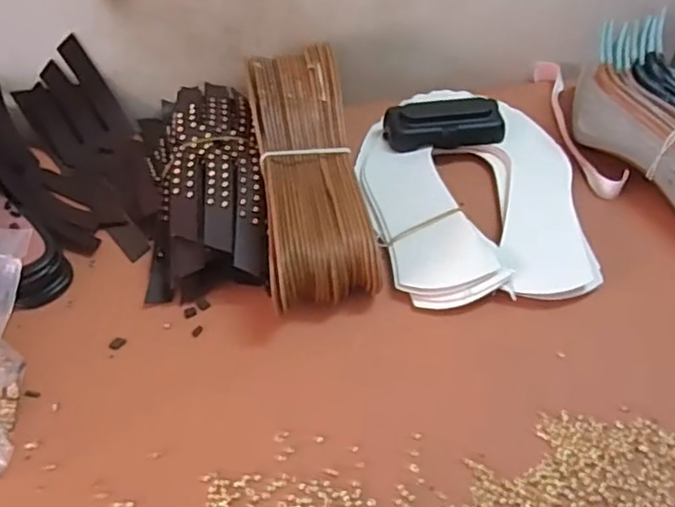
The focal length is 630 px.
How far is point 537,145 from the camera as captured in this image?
1.864ft

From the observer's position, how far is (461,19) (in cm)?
61.8

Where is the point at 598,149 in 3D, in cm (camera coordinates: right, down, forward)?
(23.7, -9.4, 57.5)

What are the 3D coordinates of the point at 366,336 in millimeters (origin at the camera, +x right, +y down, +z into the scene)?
(21, 60, 459)

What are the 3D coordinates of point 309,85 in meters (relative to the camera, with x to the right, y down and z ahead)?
(-0.024, -0.139, 0.528)

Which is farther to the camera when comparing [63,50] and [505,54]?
[505,54]

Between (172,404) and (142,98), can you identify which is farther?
(142,98)

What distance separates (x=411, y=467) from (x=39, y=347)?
26.9cm

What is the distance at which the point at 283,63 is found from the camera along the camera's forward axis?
1.781 feet

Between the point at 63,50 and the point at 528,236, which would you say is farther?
the point at 63,50

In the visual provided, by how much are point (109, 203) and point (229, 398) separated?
213mm

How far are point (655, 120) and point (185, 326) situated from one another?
15.99 inches

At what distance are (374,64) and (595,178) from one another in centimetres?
23.6

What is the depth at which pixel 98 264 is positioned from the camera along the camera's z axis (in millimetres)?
497

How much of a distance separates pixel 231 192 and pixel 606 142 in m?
0.33

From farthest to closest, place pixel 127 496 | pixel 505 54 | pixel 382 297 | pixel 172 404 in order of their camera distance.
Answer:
1. pixel 505 54
2. pixel 382 297
3. pixel 172 404
4. pixel 127 496

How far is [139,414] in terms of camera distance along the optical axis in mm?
420

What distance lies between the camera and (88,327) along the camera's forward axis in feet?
1.51

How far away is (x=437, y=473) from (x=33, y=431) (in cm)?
25.8

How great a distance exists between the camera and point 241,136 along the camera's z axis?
0.52 metres

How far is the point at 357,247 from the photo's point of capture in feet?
1.48

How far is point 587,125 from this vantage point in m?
0.57

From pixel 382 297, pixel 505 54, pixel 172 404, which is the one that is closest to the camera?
pixel 172 404
